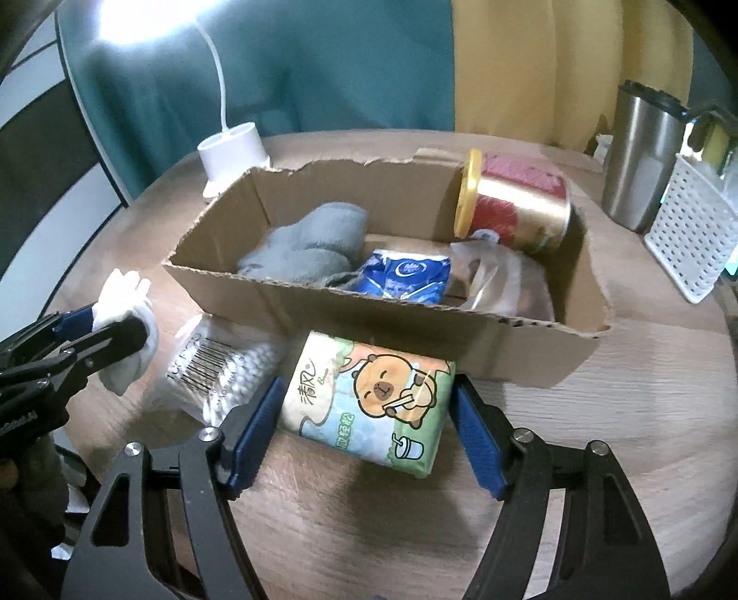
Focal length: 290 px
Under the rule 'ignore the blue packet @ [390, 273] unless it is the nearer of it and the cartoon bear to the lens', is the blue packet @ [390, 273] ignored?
yes
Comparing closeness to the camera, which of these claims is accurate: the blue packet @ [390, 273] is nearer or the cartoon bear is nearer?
the cartoon bear is nearer
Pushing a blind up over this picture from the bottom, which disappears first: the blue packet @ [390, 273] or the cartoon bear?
the cartoon bear
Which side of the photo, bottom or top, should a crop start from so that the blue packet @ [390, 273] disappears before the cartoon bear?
top
